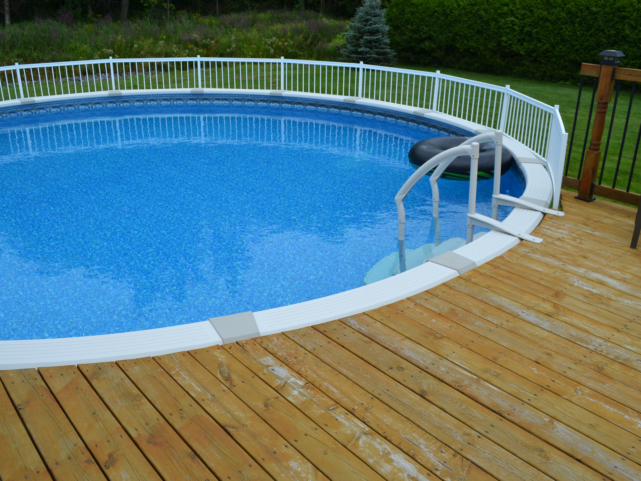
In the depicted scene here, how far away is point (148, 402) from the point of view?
7.46 feet

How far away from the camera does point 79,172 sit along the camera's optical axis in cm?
731

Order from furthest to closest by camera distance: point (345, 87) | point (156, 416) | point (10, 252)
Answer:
1. point (345, 87)
2. point (10, 252)
3. point (156, 416)

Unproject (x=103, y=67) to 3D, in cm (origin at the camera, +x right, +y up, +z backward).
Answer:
(-549, 438, -1352)

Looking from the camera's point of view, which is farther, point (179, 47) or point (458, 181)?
point (179, 47)

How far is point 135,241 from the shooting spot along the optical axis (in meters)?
5.33

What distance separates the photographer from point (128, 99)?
11.1m

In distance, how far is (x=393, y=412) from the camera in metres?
2.25

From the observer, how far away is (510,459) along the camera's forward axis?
2.01 meters

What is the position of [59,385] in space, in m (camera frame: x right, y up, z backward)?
(-1.16, -0.64, -2.37)

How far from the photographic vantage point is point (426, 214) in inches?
237

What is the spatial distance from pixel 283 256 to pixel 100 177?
11.4 feet

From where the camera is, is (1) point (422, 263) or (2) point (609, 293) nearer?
(2) point (609, 293)

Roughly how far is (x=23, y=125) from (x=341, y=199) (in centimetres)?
677

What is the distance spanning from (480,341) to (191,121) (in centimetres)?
860

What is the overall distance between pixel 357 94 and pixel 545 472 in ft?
34.9

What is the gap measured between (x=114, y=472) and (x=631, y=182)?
6055 millimetres

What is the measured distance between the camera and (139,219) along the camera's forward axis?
5825 millimetres

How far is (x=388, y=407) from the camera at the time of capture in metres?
2.28

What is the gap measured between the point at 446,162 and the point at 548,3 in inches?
420

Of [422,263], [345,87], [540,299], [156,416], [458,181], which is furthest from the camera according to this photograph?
[345,87]

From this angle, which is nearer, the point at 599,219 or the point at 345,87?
the point at 599,219

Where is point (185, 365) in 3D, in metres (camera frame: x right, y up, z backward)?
(-0.64, -0.59, -2.53)
